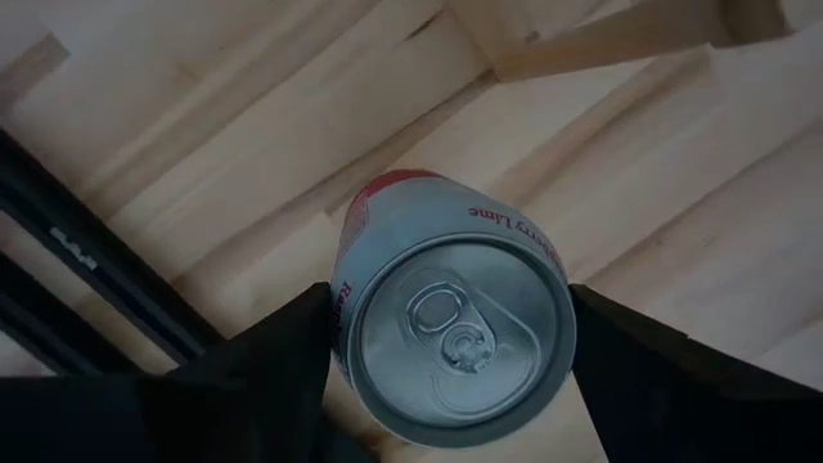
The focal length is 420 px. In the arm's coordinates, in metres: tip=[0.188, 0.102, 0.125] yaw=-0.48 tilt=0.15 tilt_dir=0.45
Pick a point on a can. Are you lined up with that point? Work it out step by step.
Can: pixel (453, 342)
Spot straight below the gripper: (452, 307)
Gap right in the picture ≈ -0.003 m
Gap up in the picture ≈ -0.003 m
Picture right, in the arm's axes = (cos(yaw), sin(yaw)) = (cos(-0.48), sin(-0.48)) = (0.887, -0.462)
Picture up, in the arm's axes = (-sin(yaw), cos(yaw)) = (0.462, 0.887)
Move = gap right * picture right + gap up * picture up = -0.003 * (0.887, -0.462) + (-0.003) * (0.462, 0.887) = (-0.004, -0.001) m
New position = tip + move = (0.188, 0.102) + (-0.004, -0.001) = (0.184, 0.101) m
Distance to move = sqrt((-0.004)^2 + (-0.001)^2) = 0.004 m
Lined up (within 0.02 m)? 0.004 < 0.02, so yes
